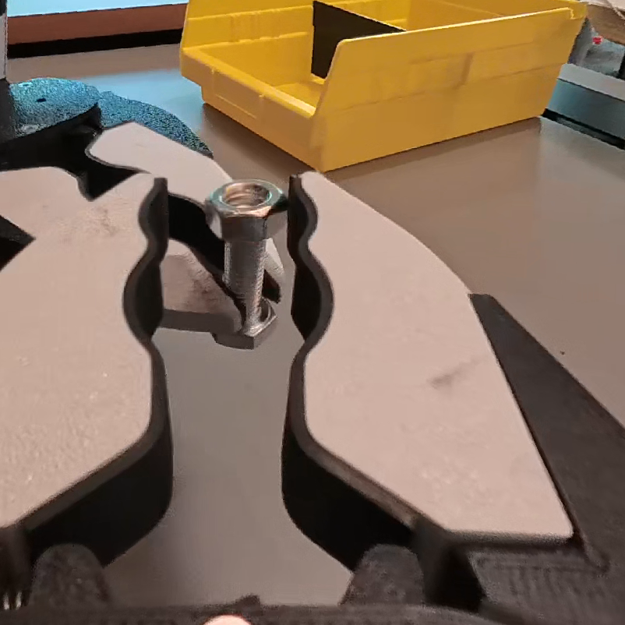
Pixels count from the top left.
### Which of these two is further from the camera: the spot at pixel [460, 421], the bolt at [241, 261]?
bolt at [241, 261]

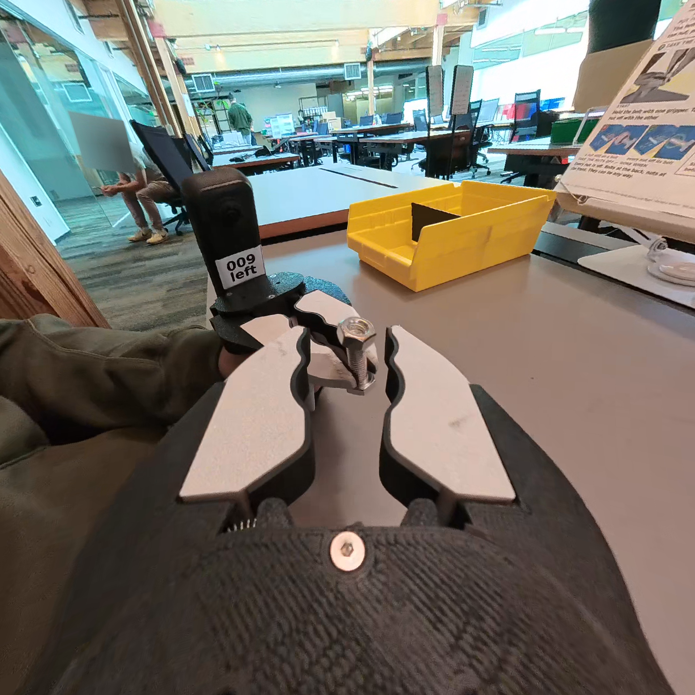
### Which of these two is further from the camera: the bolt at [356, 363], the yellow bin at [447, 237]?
yellow bin

